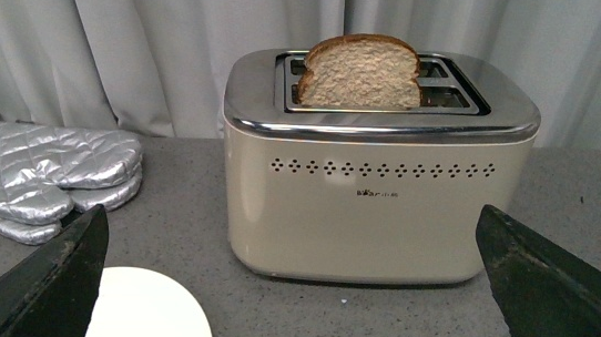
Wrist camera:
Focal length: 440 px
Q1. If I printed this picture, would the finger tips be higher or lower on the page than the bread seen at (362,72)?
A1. Lower

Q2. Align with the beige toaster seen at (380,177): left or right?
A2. Right

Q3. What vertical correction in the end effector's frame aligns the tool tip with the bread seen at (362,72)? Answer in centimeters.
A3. Down by 7.2 cm

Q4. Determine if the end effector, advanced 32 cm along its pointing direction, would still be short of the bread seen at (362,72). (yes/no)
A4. No

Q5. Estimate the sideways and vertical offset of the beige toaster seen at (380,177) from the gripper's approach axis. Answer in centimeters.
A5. Right by 9.4 cm, down by 13.9 cm

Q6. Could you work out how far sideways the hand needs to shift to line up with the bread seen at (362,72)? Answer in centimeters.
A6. Right by 8.1 cm

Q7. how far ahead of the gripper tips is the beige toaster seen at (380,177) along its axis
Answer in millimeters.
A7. 193 mm

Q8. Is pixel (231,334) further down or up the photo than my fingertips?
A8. Down

